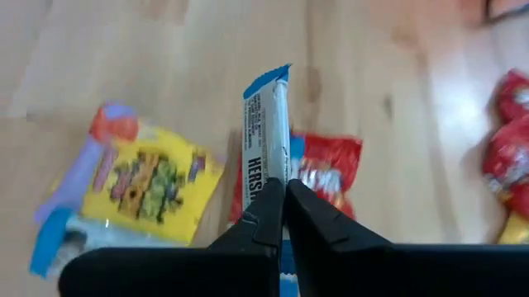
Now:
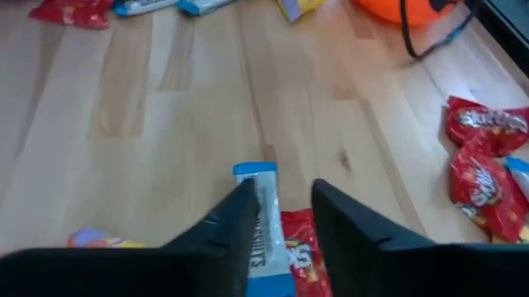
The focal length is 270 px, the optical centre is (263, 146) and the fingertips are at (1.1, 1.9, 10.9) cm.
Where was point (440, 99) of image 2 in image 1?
[500, 71]
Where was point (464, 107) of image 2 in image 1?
[524, 85]
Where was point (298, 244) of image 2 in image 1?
[330, 168]
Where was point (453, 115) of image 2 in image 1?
[509, 90]
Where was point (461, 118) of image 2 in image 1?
[516, 95]
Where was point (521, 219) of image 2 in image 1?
out of view
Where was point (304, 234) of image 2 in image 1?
[338, 160]
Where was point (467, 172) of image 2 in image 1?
[507, 148]
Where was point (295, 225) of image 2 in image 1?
[329, 150]
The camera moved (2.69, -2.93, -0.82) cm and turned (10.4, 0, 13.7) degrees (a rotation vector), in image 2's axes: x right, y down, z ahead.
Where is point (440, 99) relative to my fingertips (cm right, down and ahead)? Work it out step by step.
Same point in image 1: (500, 71)
Lens distortion: small
Without the rotation = (500, 71) rotated by (-10.4, 0, -13.7) degrees = (471, 71)
Parallax in x = 471 - 440 = 31 px
Pixels from centre = 471 - 263 = 208 px
Depth = (focal length × move right - pixels from centre × move ahead) / parallax = (270 × 2.69 - 208 × (-0.82)) / 31 = (726.3 - (-170.56)) / 31 = 896.86 / 31 = 28.9 cm
Right of the camera ≈ 19.3 cm
Down from the camera ≈ -5.1 cm
Offset = (right, down, depth) - fingertips = (19.3, -5.1, 28.9) - (1.1, 1.9, 10.9) = (18.2, -7.0, 18.0) cm
Between the fingers? no
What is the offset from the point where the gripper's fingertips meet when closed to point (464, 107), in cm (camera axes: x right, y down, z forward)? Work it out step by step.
Same point in image 1: (524, 85)
Lens distortion: small
Without the rotation = (524, 85) rotated by (-10.4, 0, -13.7) degrees = (498, 78)
Parallax in x = 498 - 464 = 34 px
Pixels from centre = 498 - 263 = 235 px
Depth = (focal length × move right - pixels from centre × move ahead) / parallax = (270 × 2.69 - 235 × (-0.82)) / 34 = (726.3 - (-192.7)) / 34 = 919 / 34 = 27.0 cm
Right of the camera ≈ 20.5 cm
Down from the camera ≈ -4.0 cm
Offset = (right, down, depth) - fingertips = (20.5, -4.0, 27.0) - (1.1, 1.9, 10.9) = (19.4, -5.9, 16.1) cm
Between the fingers? no
